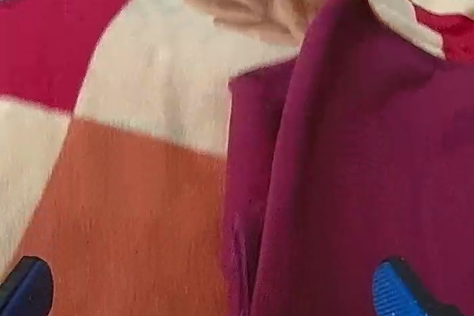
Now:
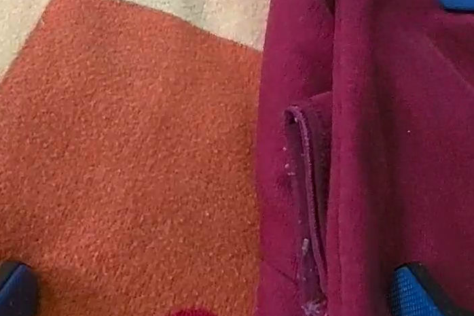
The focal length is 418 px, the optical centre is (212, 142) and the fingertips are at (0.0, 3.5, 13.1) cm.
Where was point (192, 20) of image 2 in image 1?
[175, 140]
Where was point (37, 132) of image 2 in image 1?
[65, 242]
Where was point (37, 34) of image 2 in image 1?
[60, 165]
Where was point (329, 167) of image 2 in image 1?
[258, 256]
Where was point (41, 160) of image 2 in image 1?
[69, 261]
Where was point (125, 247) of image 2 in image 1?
out of view
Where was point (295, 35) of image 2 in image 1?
[247, 154]
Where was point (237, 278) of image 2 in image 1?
out of view
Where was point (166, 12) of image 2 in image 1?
[154, 136]
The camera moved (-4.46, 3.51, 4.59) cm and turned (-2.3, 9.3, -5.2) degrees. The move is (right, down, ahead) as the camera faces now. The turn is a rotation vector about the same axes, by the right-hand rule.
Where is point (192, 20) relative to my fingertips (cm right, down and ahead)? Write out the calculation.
Same point in image 1: (175, 140)
Lens distortion: small
Corrected for the turn = (175, 140) rotated by (2.3, -9.3, 5.2) degrees = (106, 116)
Parallax in y = 116 − 20 = 96 px
Pixels from centre = 116 − 142 = -26 px
Depth = (focal length × move down − pixels from centre × move ahead) / parallax = (418 × 3.51 − (-26) × 4.59) / 96 = (1467.18 − (-119.34)) / 96 = 1586.52 / 96 = 16.5 cm
Right of the camera ≈ -0.8 cm
Down from the camera ≈ -5.0 cm
From the fingertips = (right, down, depth) − fingertips = (-0.8, -5.0, 16.5) − (0.0, 3.5, 13.1) = (-0.8, -8.5, 3.4) cm
If I closed now, would that point be between the fingertips? no
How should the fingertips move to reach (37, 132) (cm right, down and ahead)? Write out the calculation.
Same point in image 1: (65, 242)
Lens distortion: too large to triangulate
Depth by eye ≈ 12.3 cm
Right of the camera ≈ -5.5 cm
Down from the camera ≈ -0.3 cm
From the fingertips = (right, down, depth) − fingertips = (-5.5, -0.3, 12.3) − (0.0, 3.5, 13.1) = (-5.5, -3.8, -0.8) cm
If I closed now, would that point be between the fingertips? no
